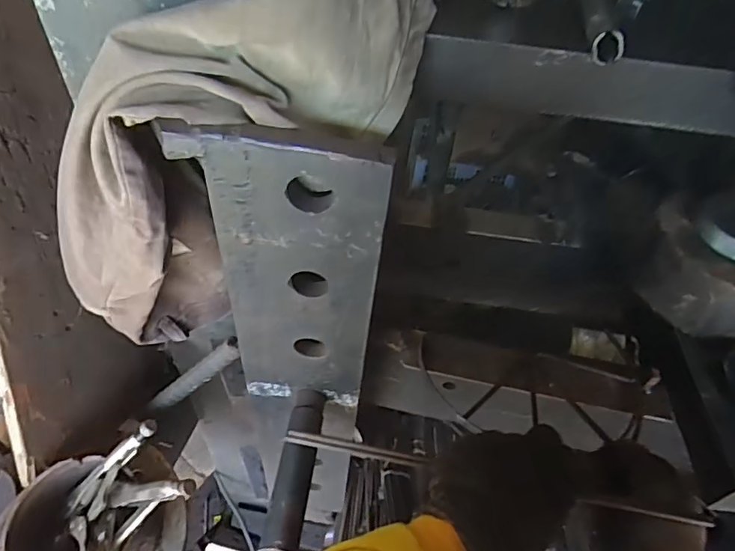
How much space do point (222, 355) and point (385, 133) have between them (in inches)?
11.20

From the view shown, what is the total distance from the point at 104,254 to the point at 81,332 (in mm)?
213

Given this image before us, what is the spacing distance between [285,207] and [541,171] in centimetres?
163.4

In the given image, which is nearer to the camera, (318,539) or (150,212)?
(150,212)

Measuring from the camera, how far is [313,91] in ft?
1.117

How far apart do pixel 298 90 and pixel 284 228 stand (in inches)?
3.73

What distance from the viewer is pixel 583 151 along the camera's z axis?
5.438 ft

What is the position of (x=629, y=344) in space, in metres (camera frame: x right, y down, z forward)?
(0.323, 0.085, 0.632)

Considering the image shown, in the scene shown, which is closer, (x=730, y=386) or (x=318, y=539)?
(x=730, y=386)

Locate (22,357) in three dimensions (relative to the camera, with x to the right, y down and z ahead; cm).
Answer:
(-33.2, 7.9, 49.4)

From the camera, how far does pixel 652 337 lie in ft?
1.913

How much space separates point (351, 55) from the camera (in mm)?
312

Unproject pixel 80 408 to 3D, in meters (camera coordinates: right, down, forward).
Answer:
(-0.304, 0.141, 0.542)

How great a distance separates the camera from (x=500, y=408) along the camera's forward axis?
25.91 inches

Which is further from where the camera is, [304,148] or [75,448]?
[75,448]

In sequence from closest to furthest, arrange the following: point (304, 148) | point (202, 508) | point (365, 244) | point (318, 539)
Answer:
point (304, 148)
point (365, 244)
point (318, 539)
point (202, 508)

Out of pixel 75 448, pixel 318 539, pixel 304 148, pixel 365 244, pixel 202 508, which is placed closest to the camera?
pixel 304 148

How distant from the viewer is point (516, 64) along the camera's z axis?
1.137ft

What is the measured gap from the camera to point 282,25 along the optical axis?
0.974ft

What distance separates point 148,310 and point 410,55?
0.998 feet

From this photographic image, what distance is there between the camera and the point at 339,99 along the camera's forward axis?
1.111 feet

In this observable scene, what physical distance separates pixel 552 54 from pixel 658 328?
0.362 m

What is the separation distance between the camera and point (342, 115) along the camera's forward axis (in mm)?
351
